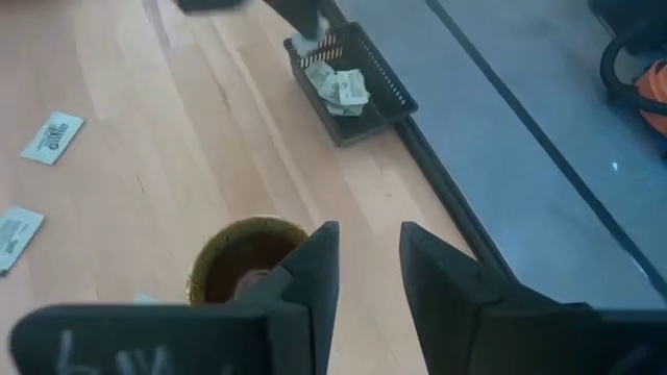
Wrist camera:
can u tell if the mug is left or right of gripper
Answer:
left
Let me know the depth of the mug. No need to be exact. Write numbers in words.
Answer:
thirty-one centimetres
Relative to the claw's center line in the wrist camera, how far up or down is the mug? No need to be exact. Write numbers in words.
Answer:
down: twelve centimetres
